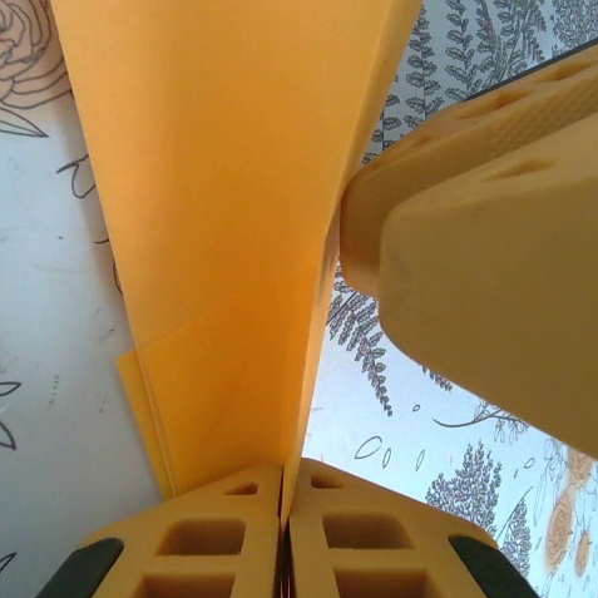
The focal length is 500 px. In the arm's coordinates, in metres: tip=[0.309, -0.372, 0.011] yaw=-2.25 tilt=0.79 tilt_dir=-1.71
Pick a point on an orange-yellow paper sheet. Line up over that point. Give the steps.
Orange-yellow paper sheet: at (227, 112)
Spot straight below the gripper: (269, 477)
Offset right in the picture ≈ -0.017 m
Offset up in the picture ≈ 0.065 m
Picture right, in the arm's axes = (cos(yaw), sin(yaw)) = (cos(-2.25), sin(-2.25)) = (-0.628, -0.778)
Picture up, in the arm's axes = (-sin(yaw), cos(yaw)) = (0.778, -0.628)
Move = offset right * picture right + offset up * picture up = -0.017 * (-0.628, -0.778) + 0.065 * (0.778, -0.628) = (0.061, -0.028) m
Goal = tip + move = (0.309, -0.372) + (0.061, -0.028) = (0.370, -0.400) m
Distance to move = sqrt(0.061^2 + (-0.028)^2) = 0.067 m
Lined up to begin with (within 0.02 m)? 0.067 >= 0.02, so no
